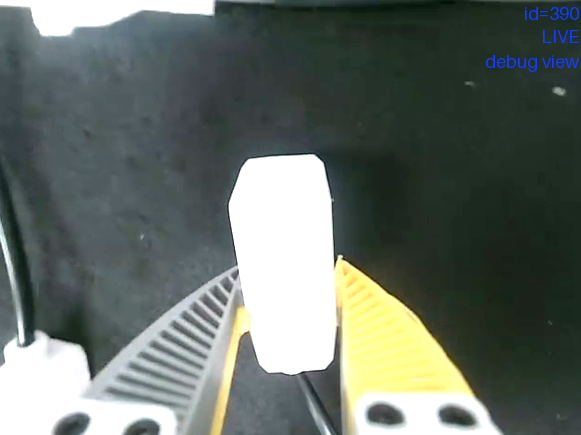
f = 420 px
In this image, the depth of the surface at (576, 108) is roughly 11.2 centimeters.
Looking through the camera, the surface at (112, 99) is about 11.1 centimeters away.
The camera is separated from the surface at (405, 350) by 9.0 centimeters.
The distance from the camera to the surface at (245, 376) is 14.3 centimeters.
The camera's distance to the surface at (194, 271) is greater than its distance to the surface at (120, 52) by 2.2 centimeters.
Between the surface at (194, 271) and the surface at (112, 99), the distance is 5.4 centimeters.
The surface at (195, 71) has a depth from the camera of 10.9 centimeters.
